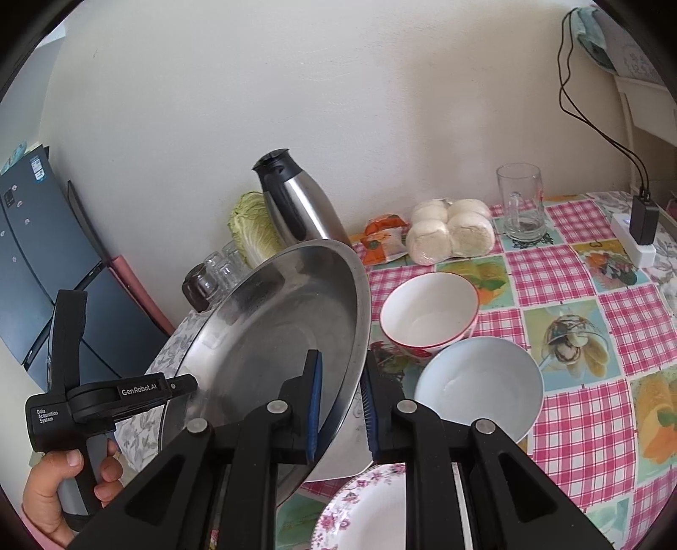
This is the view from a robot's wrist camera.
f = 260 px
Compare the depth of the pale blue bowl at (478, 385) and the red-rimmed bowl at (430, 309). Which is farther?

red-rimmed bowl

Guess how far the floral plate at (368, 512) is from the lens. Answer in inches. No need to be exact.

7

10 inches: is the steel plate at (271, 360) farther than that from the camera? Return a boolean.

False

